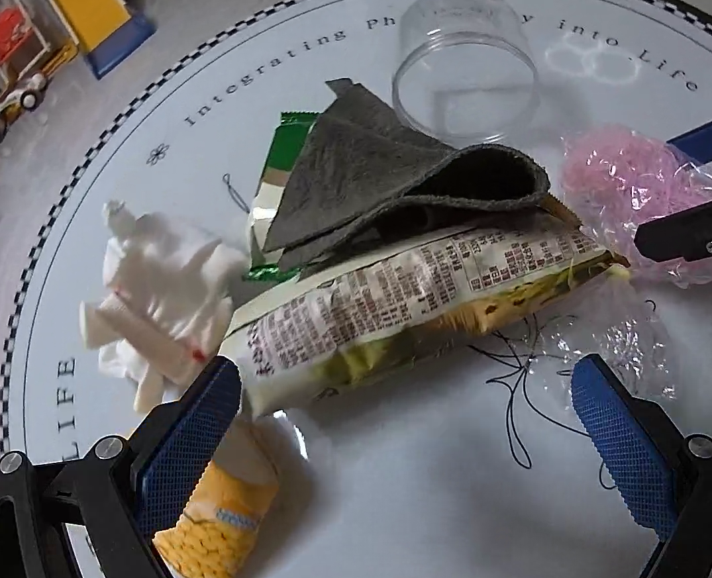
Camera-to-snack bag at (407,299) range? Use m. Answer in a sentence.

Looking through the camera, the snack bag at (407,299) is about 0.143m away.

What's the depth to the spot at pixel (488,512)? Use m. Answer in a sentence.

The range from the camera to the spot at pixel (488,512) is 0.155m.

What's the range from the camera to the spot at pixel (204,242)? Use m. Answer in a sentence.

Relative to the camera, the spot at pixel (204,242) sits at a depth of 0.213m.

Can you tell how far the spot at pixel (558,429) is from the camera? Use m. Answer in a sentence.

The spot at pixel (558,429) has a depth from the camera of 0.161m.

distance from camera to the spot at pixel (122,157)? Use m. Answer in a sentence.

Seen from the camera, the spot at pixel (122,157) lies at a depth of 0.332m.

